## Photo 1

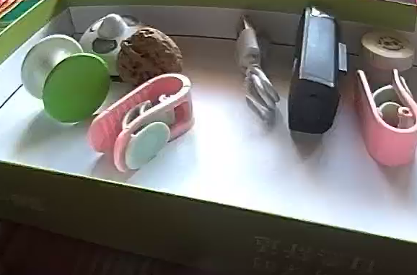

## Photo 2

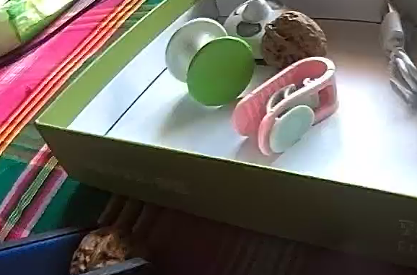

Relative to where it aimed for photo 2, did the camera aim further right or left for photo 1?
Right.
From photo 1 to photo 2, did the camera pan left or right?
Left.
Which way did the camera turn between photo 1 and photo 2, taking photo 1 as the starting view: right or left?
Left.
